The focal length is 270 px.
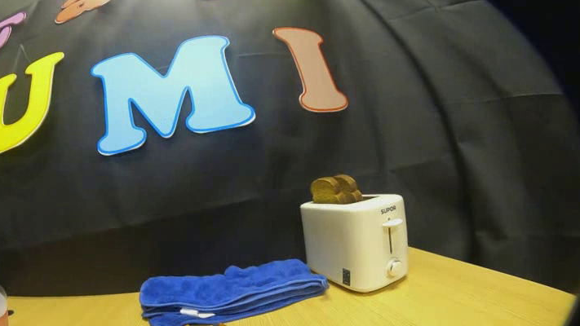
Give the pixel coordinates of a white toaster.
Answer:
(355, 241)

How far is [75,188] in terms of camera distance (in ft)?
1.469

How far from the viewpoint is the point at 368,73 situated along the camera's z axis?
782 mm

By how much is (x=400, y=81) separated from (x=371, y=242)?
59.3 cm

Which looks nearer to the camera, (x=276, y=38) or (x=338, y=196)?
(x=338, y=196)

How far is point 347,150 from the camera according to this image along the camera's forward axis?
2.320ft

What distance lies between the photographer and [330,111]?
2.348 feet

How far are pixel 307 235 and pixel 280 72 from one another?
481 millimetres

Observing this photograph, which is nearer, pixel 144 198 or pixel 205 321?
pixel 205 321

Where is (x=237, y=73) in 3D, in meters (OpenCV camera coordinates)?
(-0.116, -0.268, 0.643)

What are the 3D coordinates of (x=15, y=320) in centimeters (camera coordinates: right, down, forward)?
(-54.1, 35.1, 20.5)

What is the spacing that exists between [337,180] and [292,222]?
0.586ft

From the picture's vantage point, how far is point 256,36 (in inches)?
27.73

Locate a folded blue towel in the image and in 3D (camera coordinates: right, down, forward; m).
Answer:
[232, 292], at (-0.086, 0.246, 0.382)

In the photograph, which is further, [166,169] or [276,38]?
[276,38]

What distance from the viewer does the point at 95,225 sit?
450 millimetres

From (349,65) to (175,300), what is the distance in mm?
859

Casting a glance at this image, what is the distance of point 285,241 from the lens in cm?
59.7

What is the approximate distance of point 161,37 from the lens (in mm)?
618
